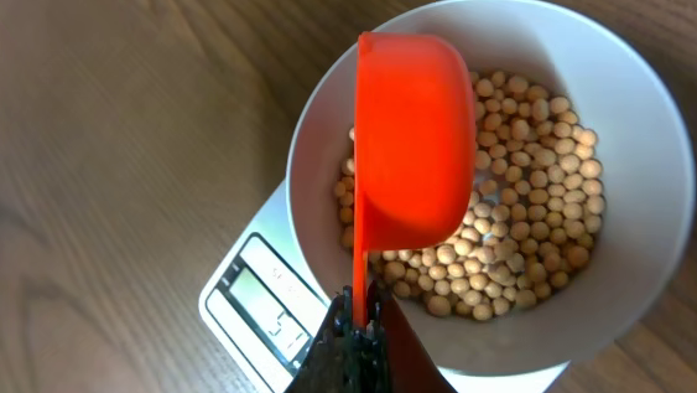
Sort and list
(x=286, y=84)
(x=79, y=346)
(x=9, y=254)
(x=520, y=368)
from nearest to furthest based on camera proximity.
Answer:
(x=520, y=368) → (x=286, y=84) → (x=79, y=346) → (x=9, y=254)

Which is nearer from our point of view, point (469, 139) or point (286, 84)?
point (469, 139)

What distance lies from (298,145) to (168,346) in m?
0.177

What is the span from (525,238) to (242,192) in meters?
0.166

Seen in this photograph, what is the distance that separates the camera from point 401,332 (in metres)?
0.073

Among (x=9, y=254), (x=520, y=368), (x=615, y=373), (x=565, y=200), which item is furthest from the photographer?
(x=9, y=254)

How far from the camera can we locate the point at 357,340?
3.09 inches

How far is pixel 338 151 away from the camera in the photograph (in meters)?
0.162

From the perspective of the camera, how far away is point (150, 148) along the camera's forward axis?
0.917ft

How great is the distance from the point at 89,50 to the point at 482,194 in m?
0.325

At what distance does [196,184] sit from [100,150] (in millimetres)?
94

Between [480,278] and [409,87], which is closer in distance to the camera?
[409,87]

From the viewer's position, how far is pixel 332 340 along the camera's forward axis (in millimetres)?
78

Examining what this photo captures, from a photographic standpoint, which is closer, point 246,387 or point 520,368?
point 520,368

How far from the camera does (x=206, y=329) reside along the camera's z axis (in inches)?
9.57

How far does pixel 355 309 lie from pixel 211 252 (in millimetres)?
187

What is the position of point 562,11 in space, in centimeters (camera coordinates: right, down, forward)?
(6.7, -5.8, 12.2)

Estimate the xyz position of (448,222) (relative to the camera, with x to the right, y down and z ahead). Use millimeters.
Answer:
(25, 6, 100)

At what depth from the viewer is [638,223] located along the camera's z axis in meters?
0.121

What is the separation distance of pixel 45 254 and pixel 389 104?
31.7 centimetres

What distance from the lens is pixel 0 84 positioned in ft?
1.139

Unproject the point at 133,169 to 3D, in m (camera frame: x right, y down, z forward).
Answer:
(-0.151, -0.019, 0.282)

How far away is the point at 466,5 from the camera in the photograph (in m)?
0.133
